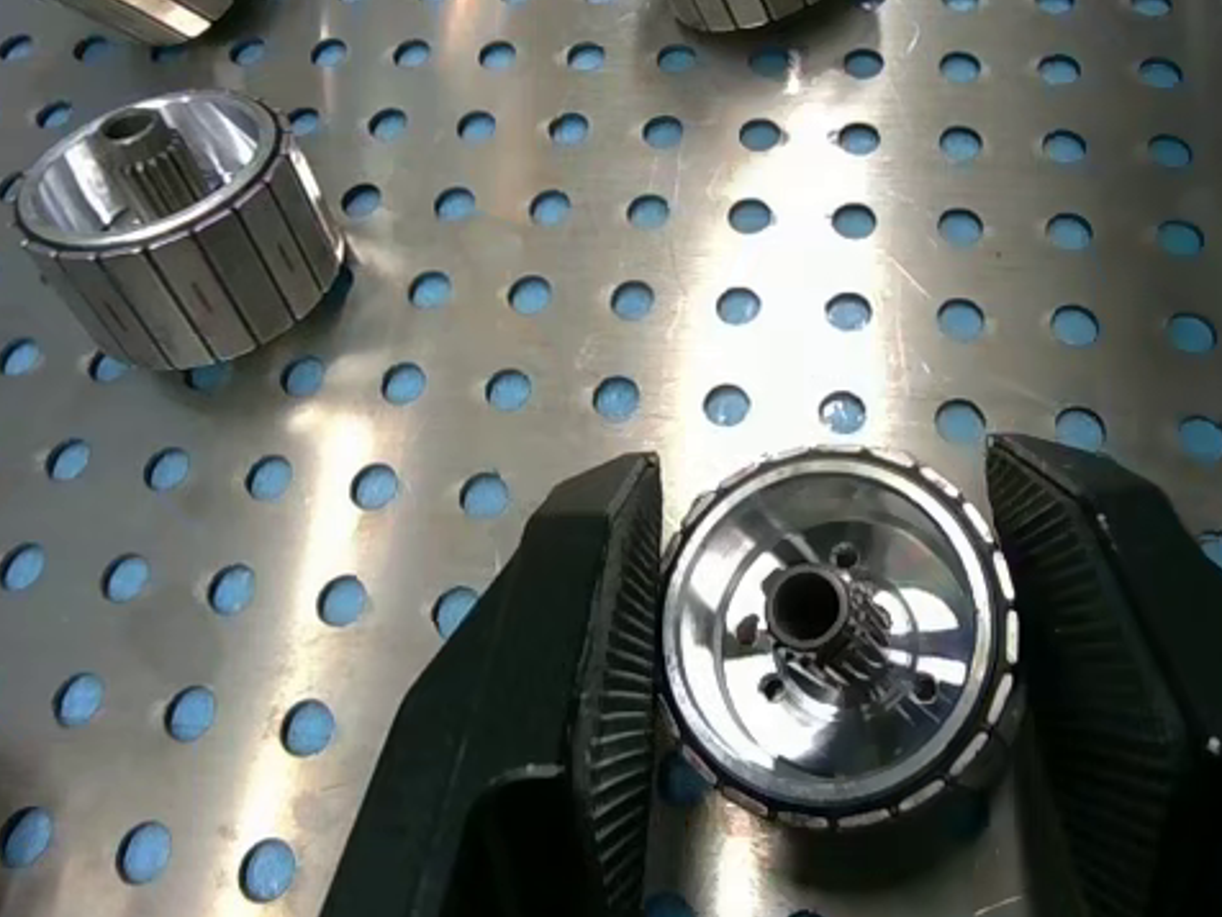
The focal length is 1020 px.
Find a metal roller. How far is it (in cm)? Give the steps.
Position in the image: (175, 219)
Edges: (59, 292), (307, 168)
Span in the image = √((307 - 59)² + (292 - 168)²) = 277 px
Real span ≈ 3.6 cm
Distance = focal length × real span / span in the image = 1020 × 3.6 / 277 = 13.3 cm
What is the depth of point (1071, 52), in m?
0.156
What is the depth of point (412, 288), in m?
0.148
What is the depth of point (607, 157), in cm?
15.6
